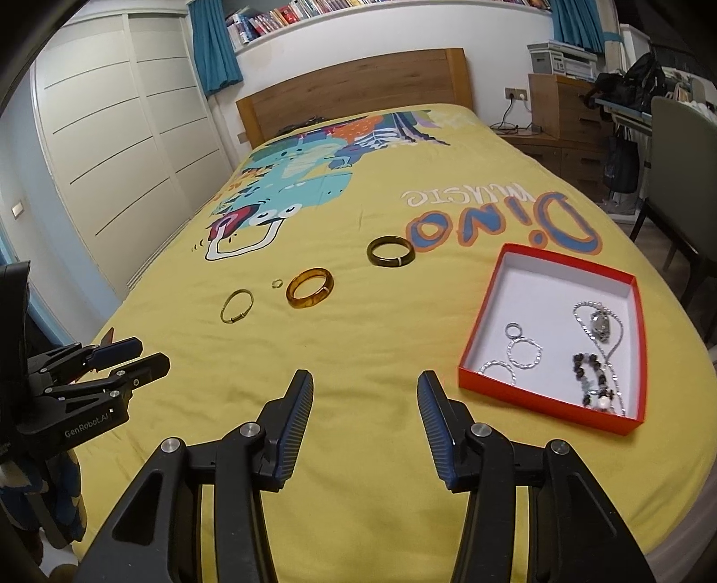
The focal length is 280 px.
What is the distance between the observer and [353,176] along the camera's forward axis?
763 millimetres

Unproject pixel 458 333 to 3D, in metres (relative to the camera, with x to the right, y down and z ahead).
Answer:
(0.107, 0.031, 0.303)

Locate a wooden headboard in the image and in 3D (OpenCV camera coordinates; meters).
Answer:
(354, 90), at (-0.067, -1.376, 1.368)

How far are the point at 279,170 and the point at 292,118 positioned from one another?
82.1 centimetres

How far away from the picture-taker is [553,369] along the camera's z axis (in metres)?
0.237

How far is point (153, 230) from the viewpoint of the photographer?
1.126m

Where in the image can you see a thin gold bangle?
[236,305]

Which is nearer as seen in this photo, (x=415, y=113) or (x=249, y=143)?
(x=415, y=113)

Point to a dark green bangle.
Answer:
(390, 251)

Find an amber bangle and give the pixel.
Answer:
[310,287]

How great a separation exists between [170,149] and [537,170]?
185.2 centimetres

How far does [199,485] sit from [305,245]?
0.484 m

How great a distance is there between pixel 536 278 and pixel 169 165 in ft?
5.994

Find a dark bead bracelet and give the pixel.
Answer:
(592, 377)

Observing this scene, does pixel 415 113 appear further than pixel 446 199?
Yes

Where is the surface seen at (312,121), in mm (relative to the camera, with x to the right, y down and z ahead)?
(-346, -1205, 1492)

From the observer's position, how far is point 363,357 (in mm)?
308

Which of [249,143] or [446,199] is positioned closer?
[446,199]

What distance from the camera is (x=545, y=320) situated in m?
0.279

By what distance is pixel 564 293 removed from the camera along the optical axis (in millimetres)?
294

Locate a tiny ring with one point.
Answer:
[277, 283]

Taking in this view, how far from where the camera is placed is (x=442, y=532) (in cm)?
15.7

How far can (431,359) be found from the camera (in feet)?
0.943
